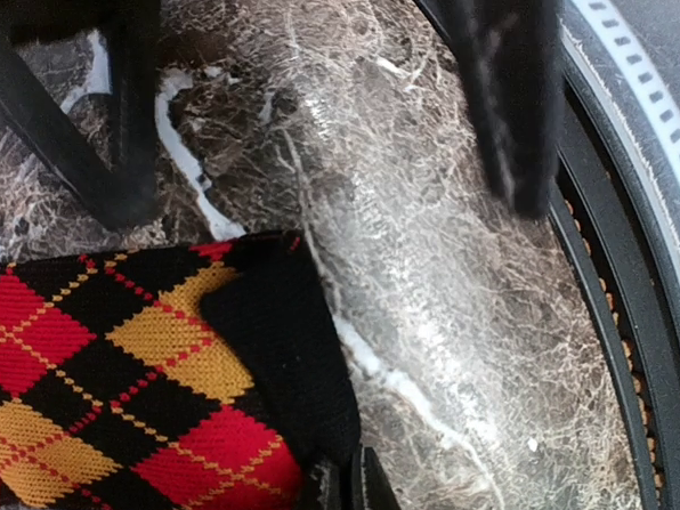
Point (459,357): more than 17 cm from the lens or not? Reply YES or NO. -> NO
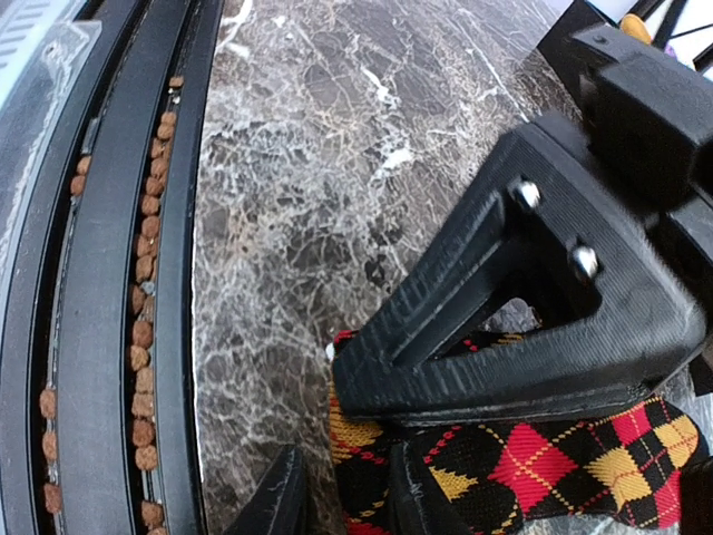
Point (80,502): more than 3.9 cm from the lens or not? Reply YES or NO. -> YES
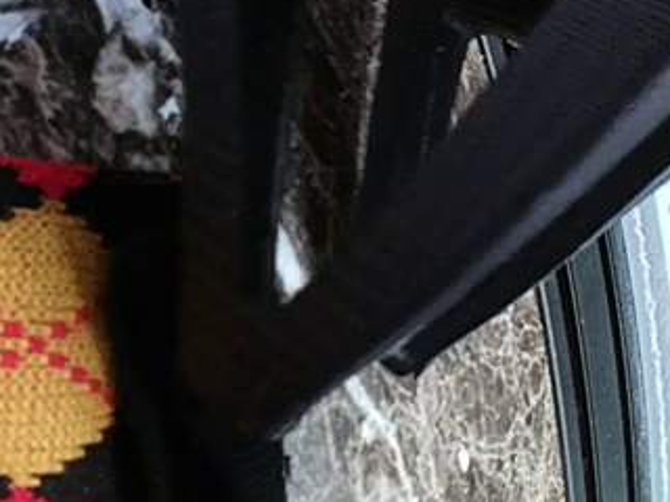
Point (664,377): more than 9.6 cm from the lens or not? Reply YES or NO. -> YES
